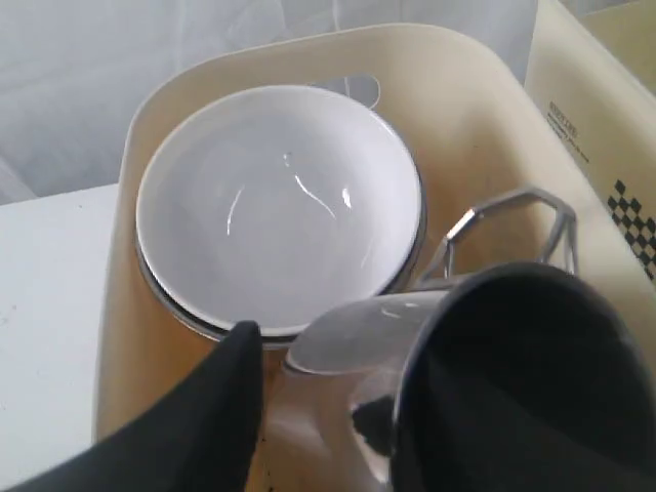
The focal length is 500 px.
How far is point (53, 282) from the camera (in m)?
0.36
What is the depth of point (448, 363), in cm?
9.4
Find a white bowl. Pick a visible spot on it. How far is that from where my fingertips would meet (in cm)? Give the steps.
Where the fingertips would meet: at (333, 357), depth ≈ 12.0 cm
White bowl: at (279, 200), depth ≈ 21.3 cm
Forward = object depth - fingertip depth = 21.3 - 12.0 = 9.3 cm
Right of the fingertips ≈ -2.1 cm
Down from the fingertips ≈ -4.2 cm
Straight-line distance = √(forward² + right² + down²) = √(9.3² + (-2.1)² + (-4.2)²) = 10.4 cm
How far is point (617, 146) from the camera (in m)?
0.25
